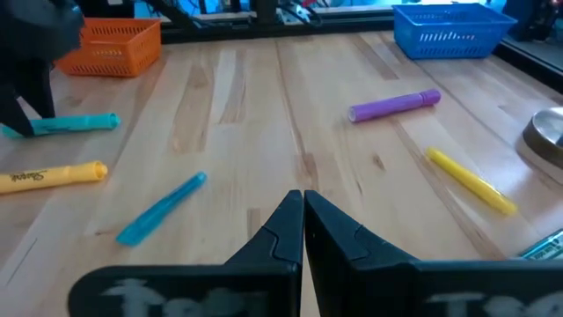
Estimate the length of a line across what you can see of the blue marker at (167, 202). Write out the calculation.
True span ≈ 8.5 cm
Opposite edges: (123, 243), (202, 171)
Apparent span = √((202 − 123)² + (243 − 171)²) = 107 px
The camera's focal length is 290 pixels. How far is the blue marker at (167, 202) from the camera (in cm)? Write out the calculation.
Distance = focal length × true span ÷ apparent span = 290 × 8.5 ÷ 107 = 23.0 cm
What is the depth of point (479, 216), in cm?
22.8
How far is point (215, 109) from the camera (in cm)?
36.0
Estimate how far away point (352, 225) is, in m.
0.08
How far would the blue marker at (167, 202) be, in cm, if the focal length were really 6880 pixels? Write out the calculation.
Distance = focal length × true span ÷ apparent span = 6880 × 8.5 ÷ 107 = 546.5 cm
